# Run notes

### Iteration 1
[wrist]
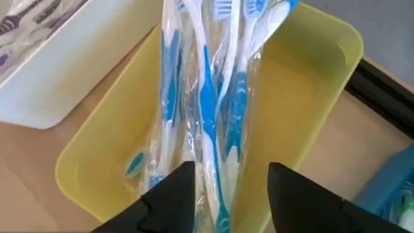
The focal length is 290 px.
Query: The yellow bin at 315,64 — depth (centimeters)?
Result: 24.4

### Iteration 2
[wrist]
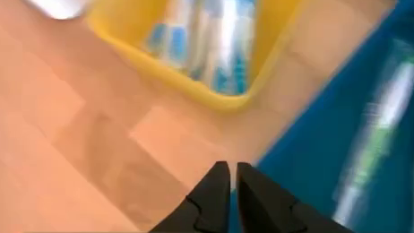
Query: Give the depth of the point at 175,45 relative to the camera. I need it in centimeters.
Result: 21.3
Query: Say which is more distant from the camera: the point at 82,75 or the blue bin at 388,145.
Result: point at 82,75
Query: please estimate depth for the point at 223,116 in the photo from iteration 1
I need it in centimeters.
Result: 18.9
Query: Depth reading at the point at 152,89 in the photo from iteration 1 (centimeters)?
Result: 22.2
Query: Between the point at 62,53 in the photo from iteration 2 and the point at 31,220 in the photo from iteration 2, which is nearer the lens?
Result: point at 31,220 in the photo from iteration 2
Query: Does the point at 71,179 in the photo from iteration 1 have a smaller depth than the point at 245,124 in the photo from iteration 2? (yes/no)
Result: yes
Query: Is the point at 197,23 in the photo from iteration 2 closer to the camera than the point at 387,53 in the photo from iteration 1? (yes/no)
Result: yes
